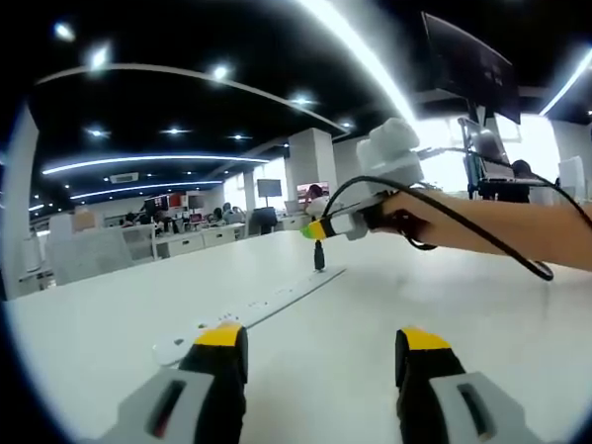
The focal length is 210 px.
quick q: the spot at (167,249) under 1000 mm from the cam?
No.
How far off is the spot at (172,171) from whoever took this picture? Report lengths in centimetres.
Approximately 542.0 cm.
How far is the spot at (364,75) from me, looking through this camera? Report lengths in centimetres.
Approximately 256.7 cm.
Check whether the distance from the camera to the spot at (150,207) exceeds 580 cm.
No.
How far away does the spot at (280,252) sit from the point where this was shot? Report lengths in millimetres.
Approximately 548 mm.
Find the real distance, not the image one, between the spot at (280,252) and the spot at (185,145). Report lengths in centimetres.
Approximately 512.1 cm.
